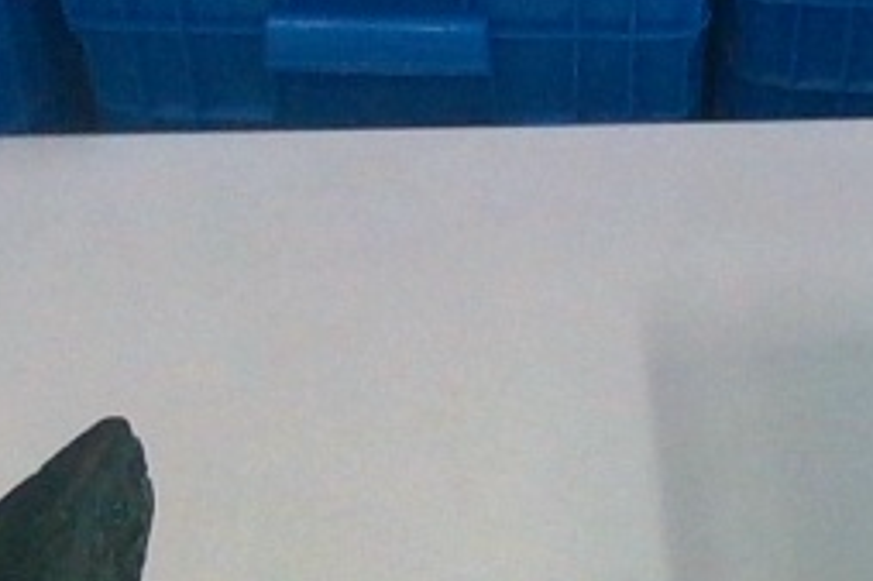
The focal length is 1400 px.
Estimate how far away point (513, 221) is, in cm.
55.3
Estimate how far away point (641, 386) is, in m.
0.471
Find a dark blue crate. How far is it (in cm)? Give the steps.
Location: (190, 53)
Edges: (87, 49), (702, 49)
Apparent size = 702 - 87 = 615 px
Actual size ≈ 28.9 cm
Distance from the camera = focal length × actual size / apparent size = 1400 × 28.9 / 615 = 65.8 cm
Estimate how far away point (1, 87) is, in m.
0.632
